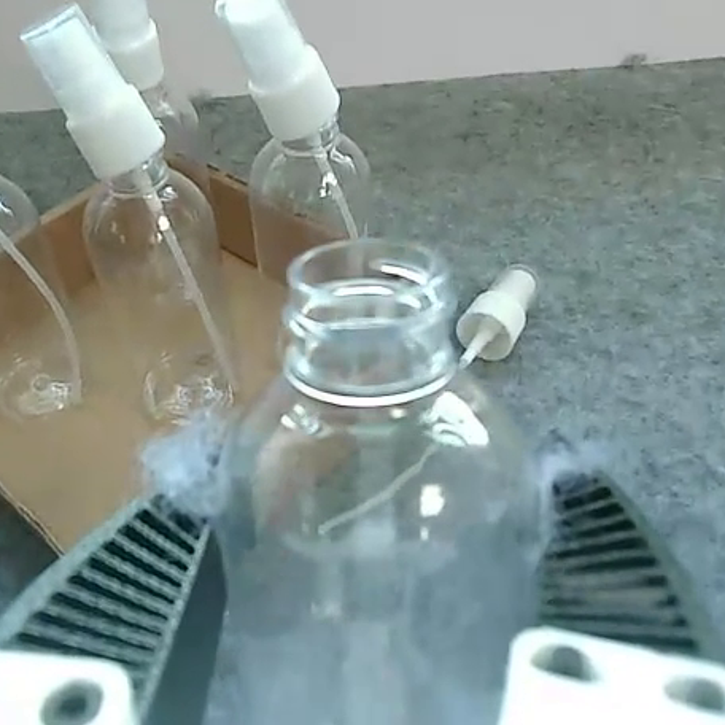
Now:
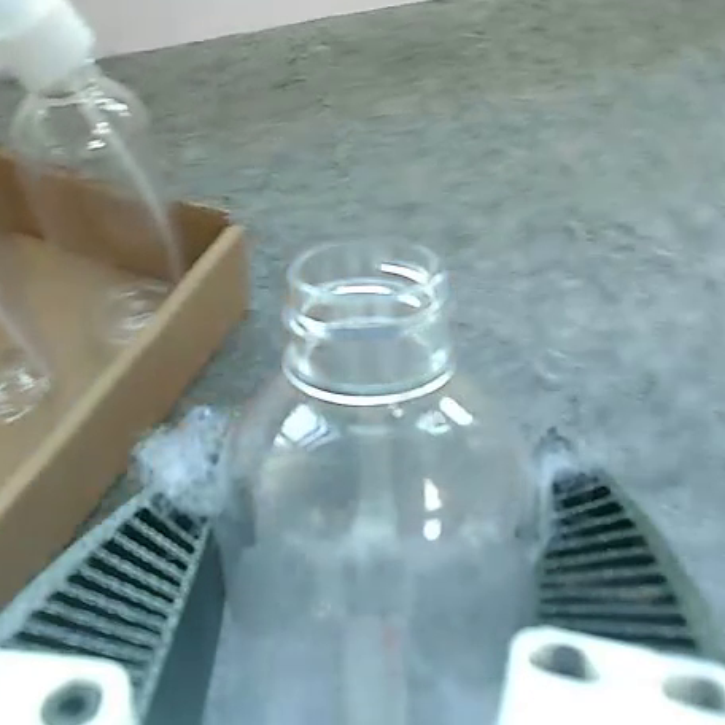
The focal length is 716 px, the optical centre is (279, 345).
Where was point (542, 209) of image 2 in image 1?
[722, 294]
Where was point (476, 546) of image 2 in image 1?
moved
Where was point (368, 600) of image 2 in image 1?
moved
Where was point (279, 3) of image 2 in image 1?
[469, 58]
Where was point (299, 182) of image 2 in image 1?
[474, 234]
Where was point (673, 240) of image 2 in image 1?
out of view
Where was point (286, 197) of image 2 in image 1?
[460, 248]
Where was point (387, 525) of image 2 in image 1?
moved
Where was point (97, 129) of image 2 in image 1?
[326, 179]
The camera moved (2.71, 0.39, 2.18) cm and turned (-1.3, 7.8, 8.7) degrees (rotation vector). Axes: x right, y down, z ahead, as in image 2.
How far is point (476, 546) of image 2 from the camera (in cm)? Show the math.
In image 1: it moved, so can't triangulate
Depth by eye ~ 10.6 cm
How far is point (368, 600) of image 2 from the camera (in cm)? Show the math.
In image 1: it moved, so can't triangulate
Depth by eye ~ 11.0 cm
